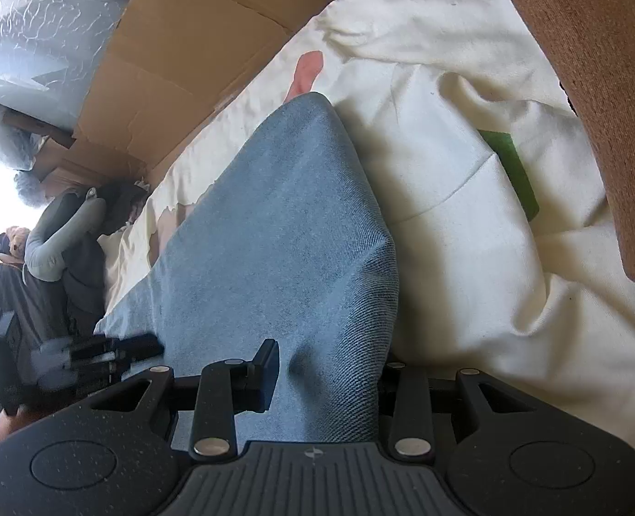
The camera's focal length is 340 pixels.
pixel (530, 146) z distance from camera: 12.6 cm
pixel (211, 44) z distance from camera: 39.4 cm
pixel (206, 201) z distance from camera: 27.3 cm
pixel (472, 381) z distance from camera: 7.9 cm
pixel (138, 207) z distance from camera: 68.0 cm
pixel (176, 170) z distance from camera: 49.5 cm
